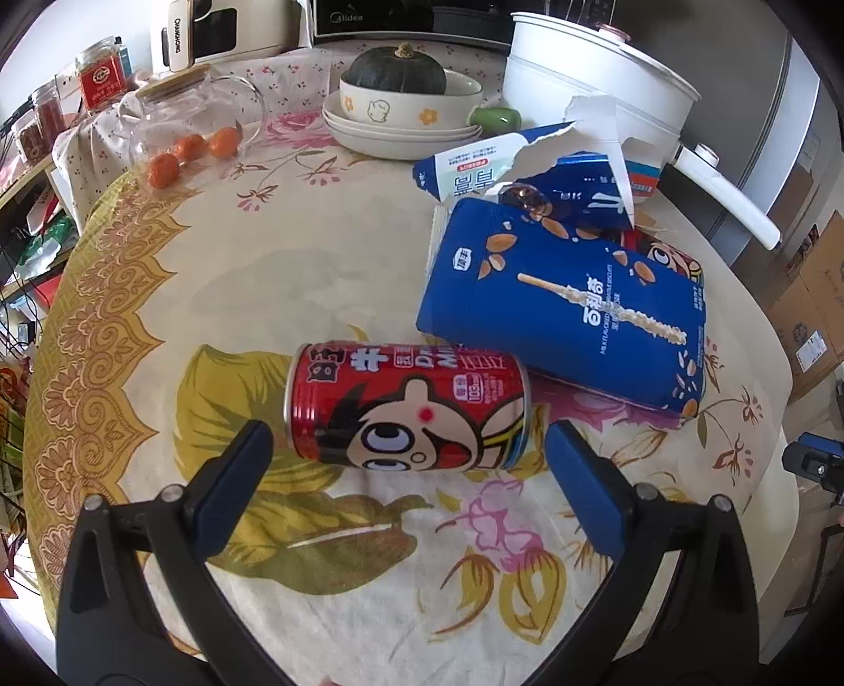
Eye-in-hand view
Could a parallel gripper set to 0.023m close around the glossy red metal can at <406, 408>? No
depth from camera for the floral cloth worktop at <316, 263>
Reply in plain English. About 0.204m from the camera.
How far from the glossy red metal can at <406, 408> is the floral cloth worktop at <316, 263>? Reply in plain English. Around 0.137m, point to point.
